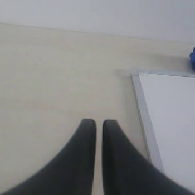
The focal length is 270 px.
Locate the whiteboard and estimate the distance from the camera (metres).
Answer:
[194, 122], 0.422 metres

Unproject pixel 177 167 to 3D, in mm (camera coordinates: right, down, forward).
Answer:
(99, 86, 347)

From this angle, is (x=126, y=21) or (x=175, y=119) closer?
(x=175, y=119)

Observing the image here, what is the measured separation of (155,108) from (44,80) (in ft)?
0.64

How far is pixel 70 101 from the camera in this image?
1.452ft

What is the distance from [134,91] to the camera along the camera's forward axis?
1.568ft

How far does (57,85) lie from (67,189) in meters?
0.42

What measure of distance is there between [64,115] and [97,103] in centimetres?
6.1

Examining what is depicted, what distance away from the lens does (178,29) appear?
67.0cm

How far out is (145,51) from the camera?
62.8cm

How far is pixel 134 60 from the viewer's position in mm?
581

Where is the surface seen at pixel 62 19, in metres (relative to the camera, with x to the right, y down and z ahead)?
(-0.087, -0.190, 0.662)

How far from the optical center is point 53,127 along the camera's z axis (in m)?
0.39

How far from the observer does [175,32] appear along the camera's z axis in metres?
0.68

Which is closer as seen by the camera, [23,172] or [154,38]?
[23,172]

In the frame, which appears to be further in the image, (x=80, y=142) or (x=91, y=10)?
(x=91, y=10)

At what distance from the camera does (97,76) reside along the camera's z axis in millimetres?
510

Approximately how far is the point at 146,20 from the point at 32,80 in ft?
1.09

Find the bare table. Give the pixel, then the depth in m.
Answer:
(10, 94), 0.444 m
